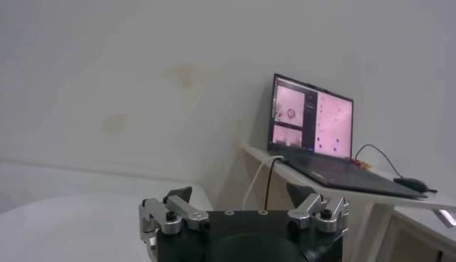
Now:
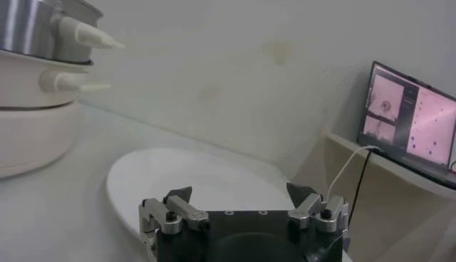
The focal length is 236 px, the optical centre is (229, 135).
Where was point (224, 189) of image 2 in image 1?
[120, 229]
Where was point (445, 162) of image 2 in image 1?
[348, 155]
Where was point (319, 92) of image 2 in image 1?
[230, 108]
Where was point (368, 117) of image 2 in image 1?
[275, 126]
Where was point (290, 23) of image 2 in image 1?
[189, 45]
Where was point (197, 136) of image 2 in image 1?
[108, 169]
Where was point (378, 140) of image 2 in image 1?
[287, 146]
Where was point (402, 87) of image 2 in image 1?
[303, 94]
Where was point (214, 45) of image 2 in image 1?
[112, 74]
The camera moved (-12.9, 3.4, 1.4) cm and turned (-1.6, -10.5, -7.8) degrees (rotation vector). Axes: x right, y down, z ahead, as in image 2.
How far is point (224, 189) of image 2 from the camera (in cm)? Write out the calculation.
Same point in image 1: (120, 229)
Lens distortion: small
Without the rotation = (120, 229) rotated by (1.6, 10.5, 7.8) degrees = (159, 204)
Shift in x = 159 - 224 = -65 px
Pixels from centre = 159 - 229 = -70 px
Depth = (focal length × move right - pixels from centre × move ahead) / shift = (236 × (-12.9) - (-70) × 1.4) / (-65) = (-3044.4 - (-98)) / (-65) = -2946.4 / (-65) = 45.3 cm
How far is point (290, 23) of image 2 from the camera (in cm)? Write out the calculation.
Same point in image 1: (189, 45)
Lens distortion: small
Without the rotation = (189, 45) rotated by (1.6, 10.5, 7.8) degrees = (245, 37)
Shift in x = 245 - 290 = -45 px
Pixels from centre = 245 - 229 = 16 px
Depth = (focal length × move right - pixels from centre × move ahead) / shift = (236 × (-12.9) - 16 × 1.4) / (-45) = (-3044.4 - 22.4) / (-45) = -3066.8 / (-45) = 68.2 cm
